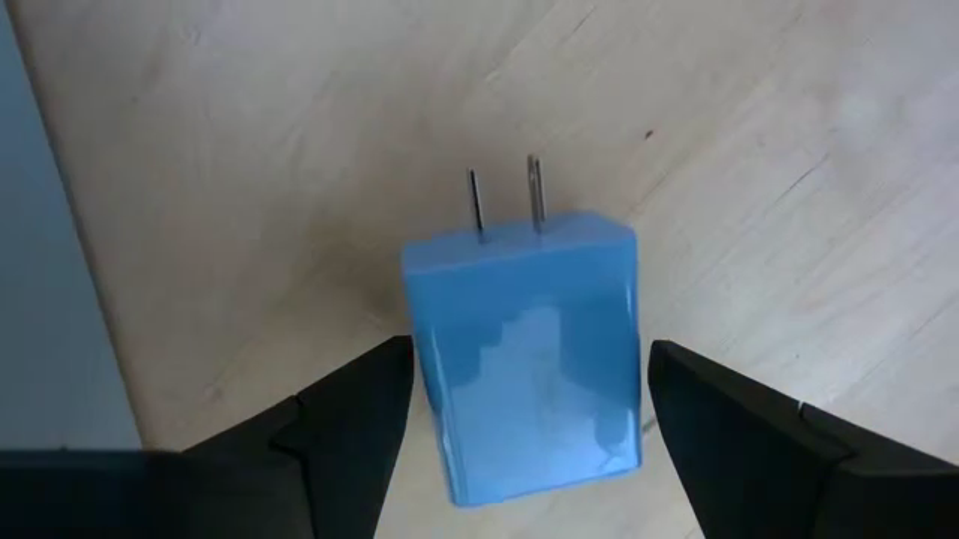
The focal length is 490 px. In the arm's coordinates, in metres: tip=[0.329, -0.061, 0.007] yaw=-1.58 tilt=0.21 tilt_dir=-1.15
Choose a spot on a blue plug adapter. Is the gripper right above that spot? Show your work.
Blue plug adapter: at (523, 352)
Where the gripper would land: (528, 358)
Error right in the picture ≈ -0.005 m
Error up in the picture ≈ 0.008 m
Picture right, in the arm's axes = (cos(yaw), sin(yaw)) = (cos(-1.58), sin(-1.58)) = (-0.009, -1.000)
Picture up, in the arm's axes = (-sin(yaw), cos(yaw)) = (1.000, -0.009)
Move = error right × picture right + error up × picture up = -0.005 × (-0.009, -1.000) + 0.008 × (1.000, -0.009) = (0.008, 0.005) m
New position = tip + move = (0.329, -0.061) + (0.008, 0.005) = (0.337, -0.056) m
Length of the move = √(0.008² + 0.005²) = 0.009 m
Lined up (within 0.02 m)? 0.009 < 0.02, so yes
